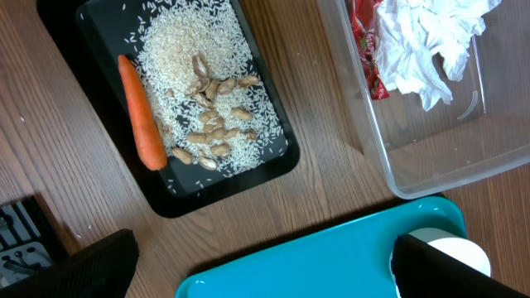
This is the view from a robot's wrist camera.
Question: is the carrot @ (150,145) left of the jaws
(Y/N)
Answer: Y

Question: How far is it, along the gripper's heading, from the fingertips to the rice @ (194,28)? In centimetres, please.
Answer: ~25.5 centimeters

Question: I need the offset from my fingertips to the black tray @ (105,21) along my own left/right, up/down and forward/back axes. In centimetres, please.
Answer: Left: 17.7 centimeters; up: 7.1 centimeters; forward: 25.5 centimeters

Question: Would lining up on the rice @ (194,28) mean heading right? (Y/N)
Answer: N

Question: Determine if the end effector, advanced 10 centimeters along its pointing direction, would still be short of the carrot @ (150,145). (Y/N)
Answer: Y

